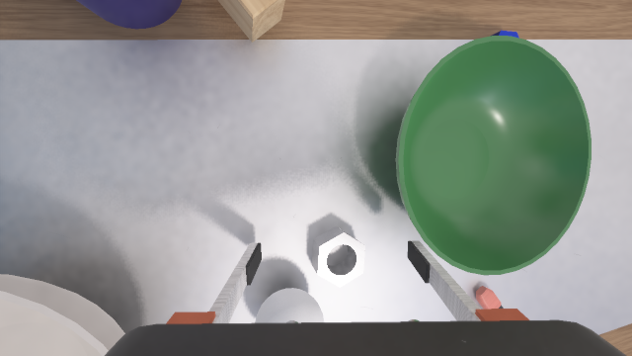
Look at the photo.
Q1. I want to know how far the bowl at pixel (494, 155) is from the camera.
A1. Somewhere near 21.5 centimetres.

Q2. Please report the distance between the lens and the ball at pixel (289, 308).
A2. Roughly 15.3 centimetres.

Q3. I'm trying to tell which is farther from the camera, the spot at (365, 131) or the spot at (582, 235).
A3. The spot at (582, 235) is the more distant one.

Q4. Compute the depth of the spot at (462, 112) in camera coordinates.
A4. It's 20.5 centimetres away.

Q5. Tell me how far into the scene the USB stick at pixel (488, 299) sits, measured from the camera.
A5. Close to 21.7 centimetres.

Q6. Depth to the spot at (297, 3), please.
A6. Estimated at 17.6 centimetres.

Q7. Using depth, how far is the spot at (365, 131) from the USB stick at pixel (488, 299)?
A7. About 17.0 centimetres, straight-line.

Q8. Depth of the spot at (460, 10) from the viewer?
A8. 20.5 centimetres, roughly.

